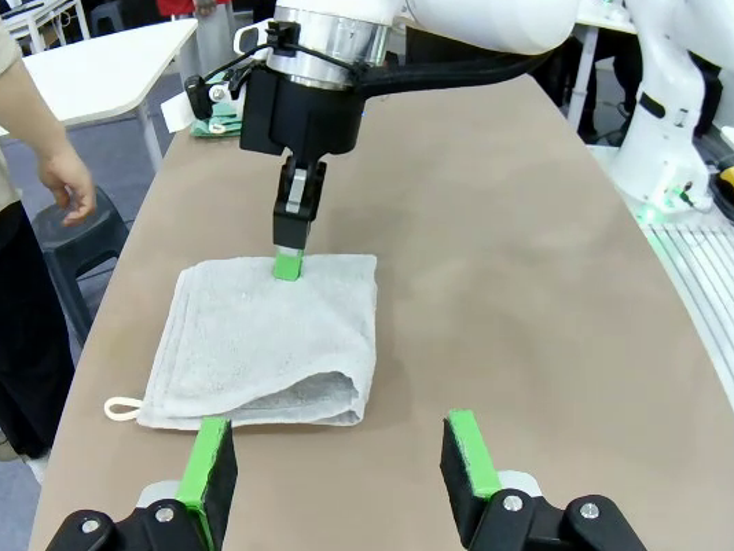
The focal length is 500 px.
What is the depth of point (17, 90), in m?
0.488
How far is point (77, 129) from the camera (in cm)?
265.9
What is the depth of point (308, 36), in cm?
30.9
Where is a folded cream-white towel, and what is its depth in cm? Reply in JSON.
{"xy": [265, 334], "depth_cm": 43.3}
